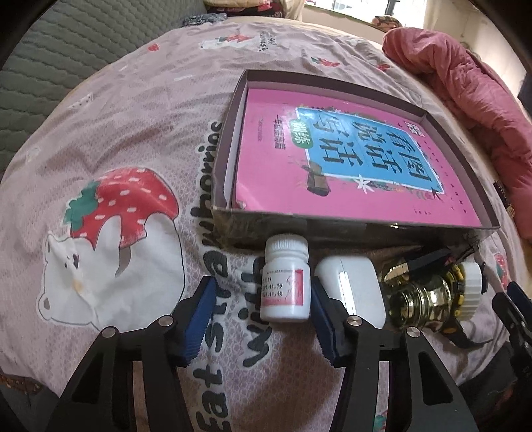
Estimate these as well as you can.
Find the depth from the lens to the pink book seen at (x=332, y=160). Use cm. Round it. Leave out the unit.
17
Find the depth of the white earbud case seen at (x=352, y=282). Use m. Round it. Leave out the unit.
0.11
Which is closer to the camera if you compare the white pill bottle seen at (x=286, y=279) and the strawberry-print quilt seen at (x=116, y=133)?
white pill bottle
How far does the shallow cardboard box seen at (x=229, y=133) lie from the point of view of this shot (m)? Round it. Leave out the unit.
0.15
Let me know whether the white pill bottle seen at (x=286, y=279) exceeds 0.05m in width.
Nope
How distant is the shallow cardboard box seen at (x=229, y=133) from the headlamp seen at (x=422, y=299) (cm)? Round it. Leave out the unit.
18
